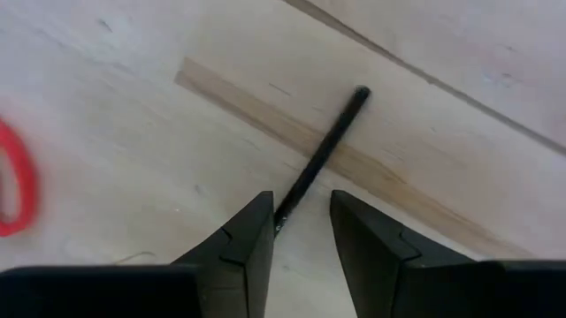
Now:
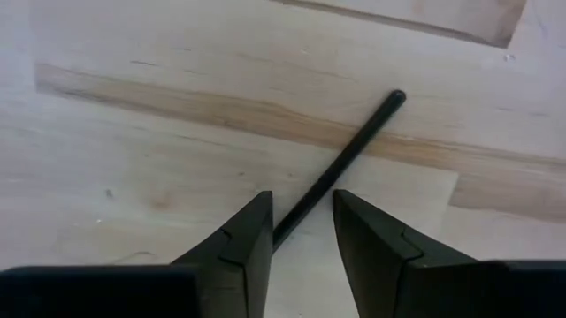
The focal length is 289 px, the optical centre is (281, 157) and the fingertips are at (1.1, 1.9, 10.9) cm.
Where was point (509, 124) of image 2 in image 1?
out of view
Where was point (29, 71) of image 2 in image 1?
[177, 63]
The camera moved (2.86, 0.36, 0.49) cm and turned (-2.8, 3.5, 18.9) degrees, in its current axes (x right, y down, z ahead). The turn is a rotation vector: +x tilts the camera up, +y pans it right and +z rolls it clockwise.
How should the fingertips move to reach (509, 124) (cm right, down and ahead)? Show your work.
In image 1: out of view, so can't triangulate
Estimated depth ≈ 10.1 cm
Right of the camera = (x - centre x) × depth / focal length = (509 - 281) × 10.1 / 289 = 8.0 cm
Down from the camera = (y - centre y) × depth / focal length = (124 - 157) × 10.1 / 289 = -1.2 cm
Offset = (right, down, depth) - fingertips = (8.0, -1.2, 10.1) - (1.1, 1.9, 10.9) = (6.9, -3.1, -0.8) cm
If I closed now, would that point be between the fingertips? no
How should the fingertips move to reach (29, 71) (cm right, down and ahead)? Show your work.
In image 1: (177, 63)
Lens distortion: small
Without the rotation = (177, 63) rotated by (2.8, -3.5, -18.9) degrees = (127, 88)
Shift in x = 127 - 29 = 98 px
Pixels from centre = 127 - 281 = -154 px
Depth = (focal length × move right - pixels from centre × move ahead) / shift = (289 × 2.86 - (-154) × 0.49) / 98 = (826.54 - (-75.46)) / 98 = 902 / 98 = 9.2 cm
Right of the camera = (x - centre x) × depth / focal length = (29 - 281) × 9.2 / 289 = -8.0 cm
Down from the camera = (y - centre y) × depth / focal length = (71 - 157) × 9.2 / 289 = -2.7 cm
Offset = (right, down, depth) - fingertips = (-8.0, -2.7, 9.2) - (1.1, 1.9, 10.9) = (-9.1, -4.6, -1.7) cm
If I closed now, would that point be between the fingertips? no
